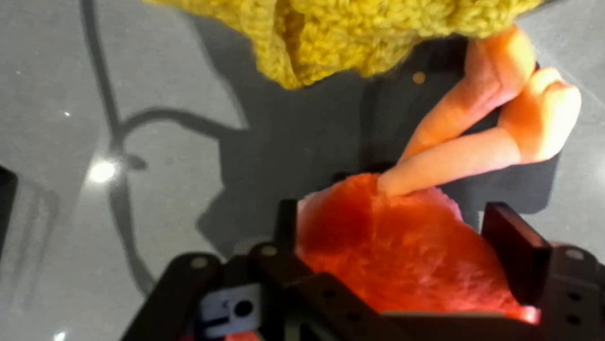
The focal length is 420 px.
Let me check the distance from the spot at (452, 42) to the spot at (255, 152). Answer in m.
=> Looks like 0.10 m.
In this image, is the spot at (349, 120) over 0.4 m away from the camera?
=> No
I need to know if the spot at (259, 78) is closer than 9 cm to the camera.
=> No
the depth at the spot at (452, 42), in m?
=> Close to 0.17 m.
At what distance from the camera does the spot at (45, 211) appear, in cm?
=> 25 cm.
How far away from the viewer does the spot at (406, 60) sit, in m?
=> Roughly 0.18 m.
